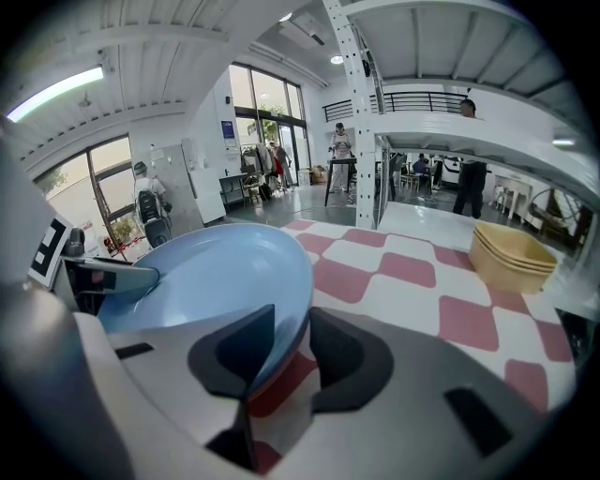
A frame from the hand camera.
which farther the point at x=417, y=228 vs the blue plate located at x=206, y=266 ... point at x=417, y=228
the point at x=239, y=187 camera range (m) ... 3.3
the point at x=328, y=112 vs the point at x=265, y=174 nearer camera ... point at x=265, y=174
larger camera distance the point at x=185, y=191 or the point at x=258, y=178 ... point at x=258, y=178
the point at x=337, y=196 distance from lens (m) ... 2.8
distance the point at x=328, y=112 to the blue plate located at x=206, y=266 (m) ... 7.4
